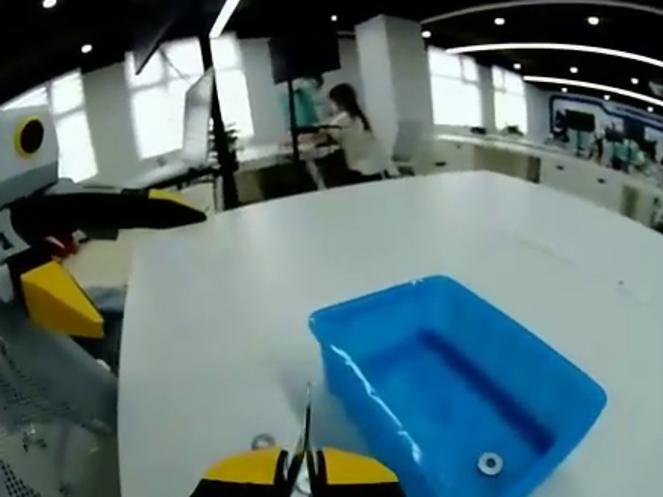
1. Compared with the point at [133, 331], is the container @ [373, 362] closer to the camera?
yes
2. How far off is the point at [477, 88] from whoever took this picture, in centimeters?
About 515.6 centimeters.
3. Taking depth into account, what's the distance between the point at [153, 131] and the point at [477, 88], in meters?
Roughly 5.555 meters in a straight line.
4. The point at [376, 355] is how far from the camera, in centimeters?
23.5 centimeters, roughly.
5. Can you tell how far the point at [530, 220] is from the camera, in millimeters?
Roughly 554 millimeters from the viewpoint.
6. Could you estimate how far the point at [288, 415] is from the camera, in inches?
About 7.5 inches from the camera.
